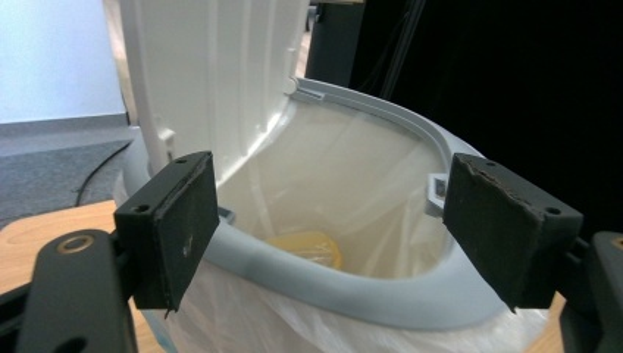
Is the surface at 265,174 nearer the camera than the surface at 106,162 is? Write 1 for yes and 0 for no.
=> 1
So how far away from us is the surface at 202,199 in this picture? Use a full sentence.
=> Relative to the camera, the surface at 202,199 sits at a depth of 9.2 cm.
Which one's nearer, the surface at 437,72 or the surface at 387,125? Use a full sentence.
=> Between the surface at 437,72 and the surface at 387,125, the one that comes first in depth is the surface at 387,125.
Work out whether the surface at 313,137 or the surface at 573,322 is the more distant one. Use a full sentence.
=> Comparing how far the surface at 313,137 and the surface at 573,322 are from the camera, the farther is the surface at 313,137.
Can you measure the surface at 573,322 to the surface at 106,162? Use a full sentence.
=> The real-world distance between the surface at 573,322 and the surface at 106,162 is approximately 162.1 cm.
